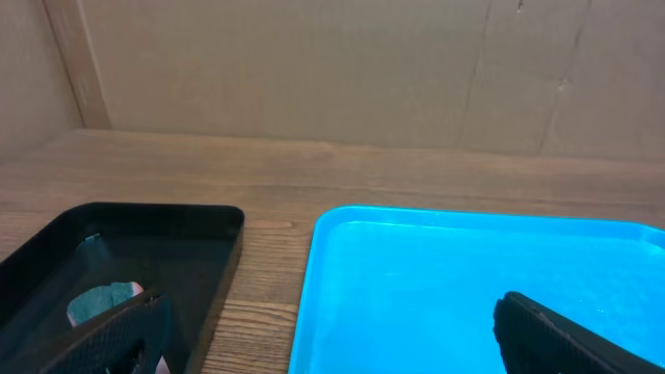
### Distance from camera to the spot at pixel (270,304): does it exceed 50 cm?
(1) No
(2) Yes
1

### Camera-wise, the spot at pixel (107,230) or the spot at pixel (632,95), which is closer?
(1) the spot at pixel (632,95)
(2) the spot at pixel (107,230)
2

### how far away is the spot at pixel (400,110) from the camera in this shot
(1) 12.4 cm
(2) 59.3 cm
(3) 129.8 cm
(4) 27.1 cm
2

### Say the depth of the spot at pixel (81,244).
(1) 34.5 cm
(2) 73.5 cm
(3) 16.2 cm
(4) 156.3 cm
1

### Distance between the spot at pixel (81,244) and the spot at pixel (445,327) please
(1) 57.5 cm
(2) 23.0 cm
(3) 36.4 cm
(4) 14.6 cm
3

